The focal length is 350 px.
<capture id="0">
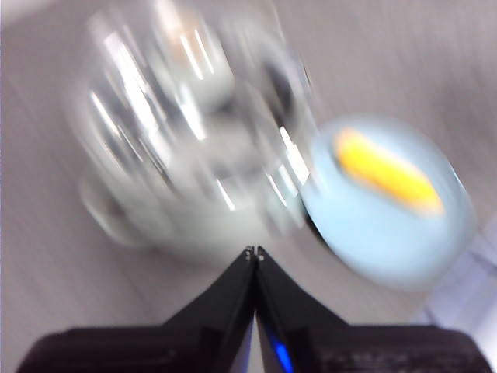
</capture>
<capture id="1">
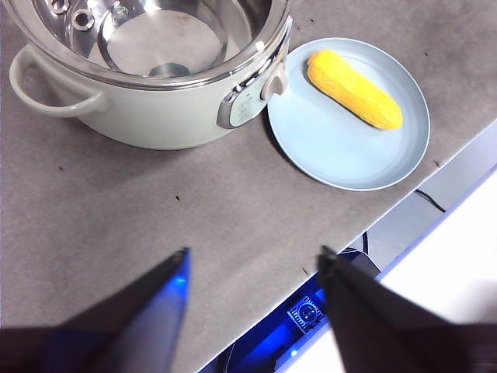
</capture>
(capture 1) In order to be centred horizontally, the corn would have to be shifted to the left.
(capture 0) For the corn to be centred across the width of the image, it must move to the left.
